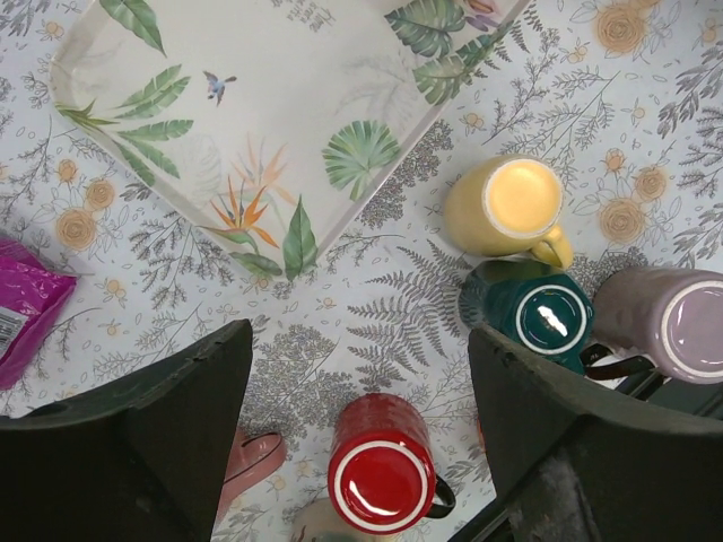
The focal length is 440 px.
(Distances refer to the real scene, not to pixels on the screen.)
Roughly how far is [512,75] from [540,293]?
0.220m

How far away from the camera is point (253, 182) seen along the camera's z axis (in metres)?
0.403

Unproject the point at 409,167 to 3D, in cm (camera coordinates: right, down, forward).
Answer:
(4.2, -9.8, 40.2)

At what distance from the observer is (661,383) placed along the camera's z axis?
0.399 meters

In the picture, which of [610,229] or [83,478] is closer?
[83,478]

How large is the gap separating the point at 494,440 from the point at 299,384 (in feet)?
1.029

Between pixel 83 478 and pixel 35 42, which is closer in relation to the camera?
pixel 83 478

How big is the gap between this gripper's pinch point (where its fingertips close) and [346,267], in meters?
0.260

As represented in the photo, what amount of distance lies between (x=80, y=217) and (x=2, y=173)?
0.087 metres

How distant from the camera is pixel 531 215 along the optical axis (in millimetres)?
299

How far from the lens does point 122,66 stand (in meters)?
0.404

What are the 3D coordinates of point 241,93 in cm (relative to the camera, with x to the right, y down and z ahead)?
(-11.1, -16.6, 39.9)

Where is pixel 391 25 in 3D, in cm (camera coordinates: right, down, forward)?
(2.5, -22.3, 39.1)

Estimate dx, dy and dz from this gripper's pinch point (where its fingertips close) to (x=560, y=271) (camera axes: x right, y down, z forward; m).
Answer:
(0.137, -0.022, 0.151)

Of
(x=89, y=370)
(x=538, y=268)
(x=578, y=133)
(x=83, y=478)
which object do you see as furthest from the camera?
(x=89, y=370)

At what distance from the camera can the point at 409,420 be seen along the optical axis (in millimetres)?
363

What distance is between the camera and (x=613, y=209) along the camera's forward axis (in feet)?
1.300

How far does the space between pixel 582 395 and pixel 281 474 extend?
0.391 metres

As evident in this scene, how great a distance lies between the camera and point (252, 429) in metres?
0.416

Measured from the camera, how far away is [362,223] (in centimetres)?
40.5

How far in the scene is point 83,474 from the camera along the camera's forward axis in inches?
2.36

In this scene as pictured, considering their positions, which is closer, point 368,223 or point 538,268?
point 538,268

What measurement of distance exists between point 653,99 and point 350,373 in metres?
0.370

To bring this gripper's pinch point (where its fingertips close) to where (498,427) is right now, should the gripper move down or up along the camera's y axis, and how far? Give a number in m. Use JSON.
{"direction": "down", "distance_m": 0.021}

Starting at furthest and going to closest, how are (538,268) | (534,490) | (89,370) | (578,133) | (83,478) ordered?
(89,370)
(578,133)
(538,268)
(534,490)
(83,478)

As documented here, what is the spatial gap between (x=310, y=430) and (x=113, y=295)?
22.7cm

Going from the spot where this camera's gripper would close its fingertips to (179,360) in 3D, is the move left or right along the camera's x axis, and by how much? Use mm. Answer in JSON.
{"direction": "left", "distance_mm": 42}
